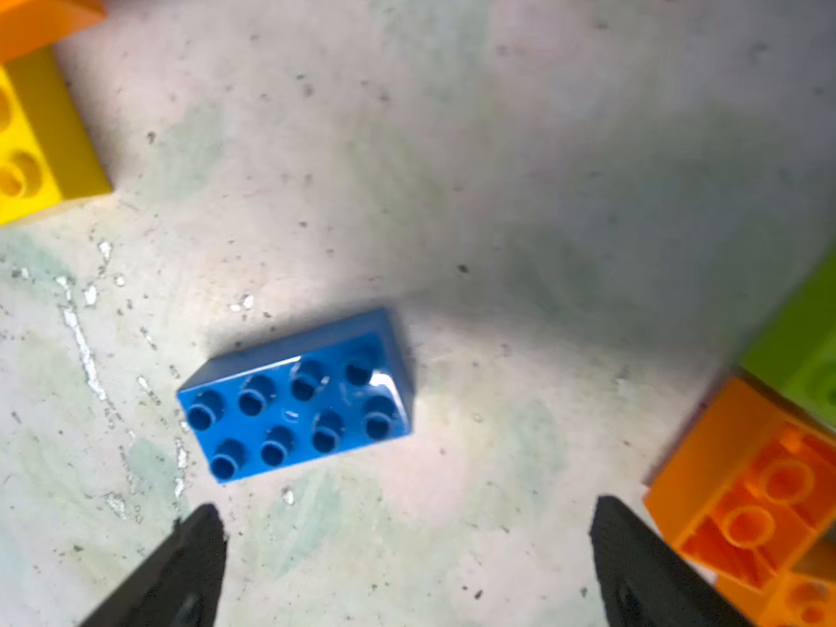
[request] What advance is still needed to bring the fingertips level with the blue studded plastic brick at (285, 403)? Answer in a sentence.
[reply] The along-axis distance from the fingertips to the blue studded plastic brick at (285, 403) works out to 3.2 centimetres.
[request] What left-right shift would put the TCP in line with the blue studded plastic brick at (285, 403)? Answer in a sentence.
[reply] The side offset from the fingertips to the blue studded plastic brick at (285, 403) works out to 3.3 centimetres left.
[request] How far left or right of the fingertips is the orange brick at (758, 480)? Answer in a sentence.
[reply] The left/right displacement of the orange brick at (758, 480) relative to the tool tip is 9.7 centimetres right.
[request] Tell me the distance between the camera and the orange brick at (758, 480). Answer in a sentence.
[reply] The orange brick at (758, 480) lies at roughly 11.7 centimetres from the camera.
